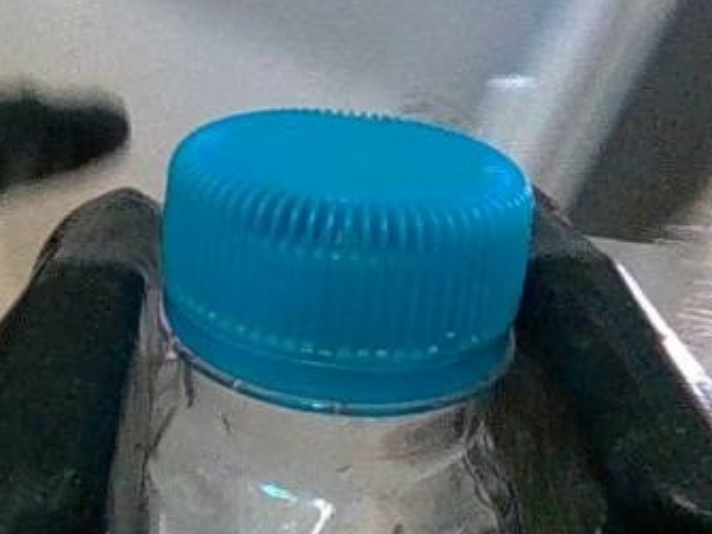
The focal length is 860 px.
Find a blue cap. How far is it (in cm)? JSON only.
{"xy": [347, 249], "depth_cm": 6.1}
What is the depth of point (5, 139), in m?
0.193
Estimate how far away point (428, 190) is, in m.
0.064
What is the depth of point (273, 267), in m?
0.063
